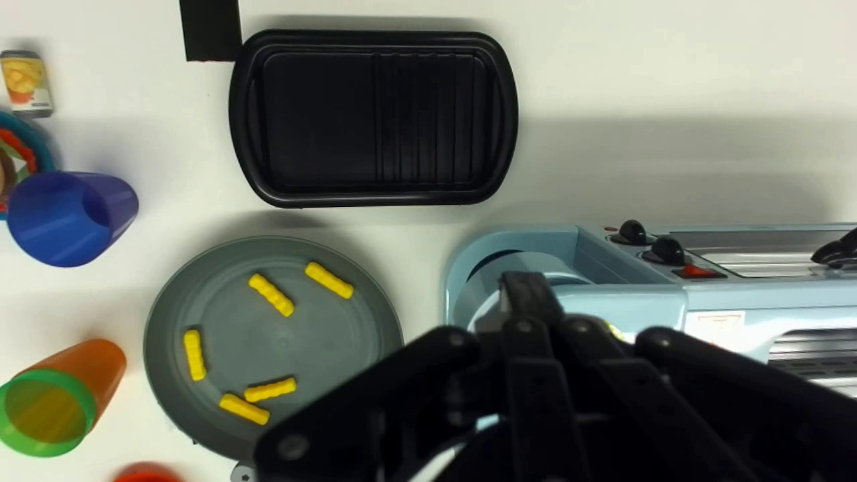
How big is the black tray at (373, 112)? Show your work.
Physical size: about 26.2 cm
Edges: (229, 118), (517, 118)
Size in the image = 517 - 229 = 288 px
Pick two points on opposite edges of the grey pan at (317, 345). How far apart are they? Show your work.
Physical size: about 24.7 cm
Edges: (160, 404), (351, 261)
Size in the image = sqrt((351 - 160)^2 + (404 - 261)^2) = 239 px
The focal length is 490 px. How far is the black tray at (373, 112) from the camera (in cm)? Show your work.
Distance = focal length * physical size / size in the image = 490 * 26.2 / 288 = 44.6 cm
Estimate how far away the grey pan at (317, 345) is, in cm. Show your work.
Distance = focal length * physical size / size in the image = 490 * 24.7 / 239 = 50.6 cm
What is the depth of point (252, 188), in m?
0.454
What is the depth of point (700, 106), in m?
0.490
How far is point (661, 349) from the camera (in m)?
0.116
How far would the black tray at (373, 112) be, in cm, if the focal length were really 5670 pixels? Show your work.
Distance = focal length * physical size / size in the image = 5670 * 26.2 / 288 = 515.8 cm
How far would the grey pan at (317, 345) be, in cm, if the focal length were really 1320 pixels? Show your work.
Distance = focal length * physical size / size in the image = 1320 * 24.7 / 239 = 136.4 cm
